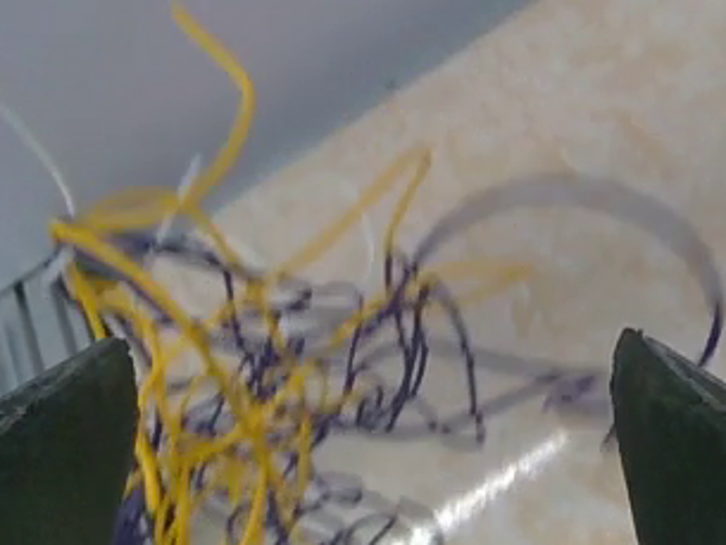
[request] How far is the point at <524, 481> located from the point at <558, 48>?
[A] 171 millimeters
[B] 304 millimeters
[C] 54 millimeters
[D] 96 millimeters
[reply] [B] 304 millimeters
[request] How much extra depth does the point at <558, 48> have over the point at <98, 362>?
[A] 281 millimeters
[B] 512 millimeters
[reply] [B] 512 millimeters
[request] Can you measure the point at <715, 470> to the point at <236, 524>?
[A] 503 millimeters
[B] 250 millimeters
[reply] [A] 503 millimeters
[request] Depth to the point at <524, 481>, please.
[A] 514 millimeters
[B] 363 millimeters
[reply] [A] 514 millimeters
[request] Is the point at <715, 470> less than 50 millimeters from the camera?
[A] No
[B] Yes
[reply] [A] No
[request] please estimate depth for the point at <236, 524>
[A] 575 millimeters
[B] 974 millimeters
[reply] [A] 575 millimeters
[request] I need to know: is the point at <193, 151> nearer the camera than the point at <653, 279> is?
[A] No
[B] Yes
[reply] [A] No
